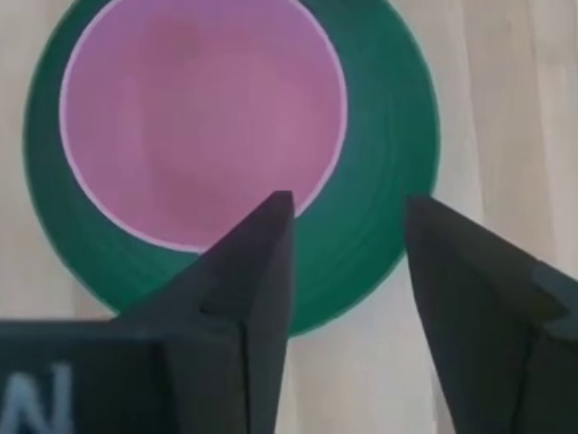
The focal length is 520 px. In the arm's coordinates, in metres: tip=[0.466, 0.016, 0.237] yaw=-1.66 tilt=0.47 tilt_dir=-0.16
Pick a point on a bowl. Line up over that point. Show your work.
Bowl: at (202, 106)
Spot straight below the gripper: (305, 214)
Offset right in the picture ≈ -0.068 m
Offset up in the picture ≈ 0.070 m
Picture right, in the arm's axes = (cos(yaw), sin(yaw)) = (cos(-1.66), sin(-1.66)) = (-0.089, -0.996)
Picture up, in the arm's axes = (-sin(yaw), cos(yaw)) = (0.996, -0.089)
Move = offset right × picture right + offset up × picture up = -0.068 × (-0.089, -0.996) + 0.070 × (0.996, -0.089) = (0.076, 0.061) m
New position = tip + move = (0.466, 0.016) + (0.076, 0.061) = (0.542, 0.077) m
Distance to move = √(0.076² + 0.061²) = 0.097 m
Already lined up (within 0.02 m)? 0.097 ≥ 0.02, so no
